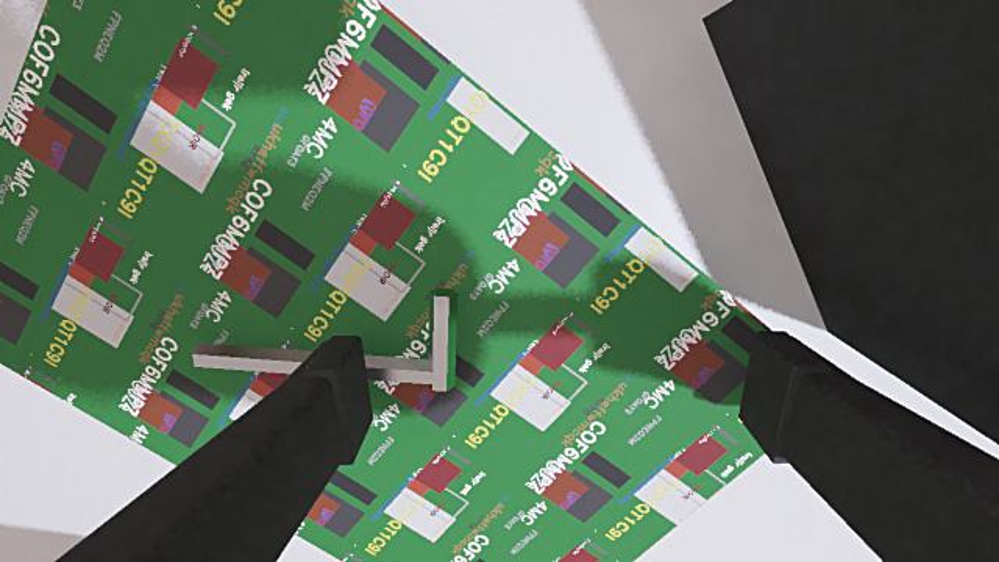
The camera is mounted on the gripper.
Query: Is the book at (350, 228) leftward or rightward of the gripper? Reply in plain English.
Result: Horizontally, the book at (350, 228) is offset from the gripper to the left.
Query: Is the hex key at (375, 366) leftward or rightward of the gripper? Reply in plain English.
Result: Horizontally, the hex key at (375, 366) is offset from the gripper to the left.
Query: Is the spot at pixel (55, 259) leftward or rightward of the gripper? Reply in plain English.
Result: Horizontally, the spot at pixel (55, 259) is offset from the gripper to the left.
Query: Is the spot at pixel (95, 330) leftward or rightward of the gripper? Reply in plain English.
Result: Horizontally, the spot at pixel (95, 330) is offset from the gripper to the left.
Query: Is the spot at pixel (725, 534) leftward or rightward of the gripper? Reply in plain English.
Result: Horizontally, the spot at pixel (725, 534) is offset from the gripper to the right.
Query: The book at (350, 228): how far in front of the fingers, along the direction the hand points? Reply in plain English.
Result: The along-axis distance from the fingertips to the book at (350, 228) works out to 0.8 cm.
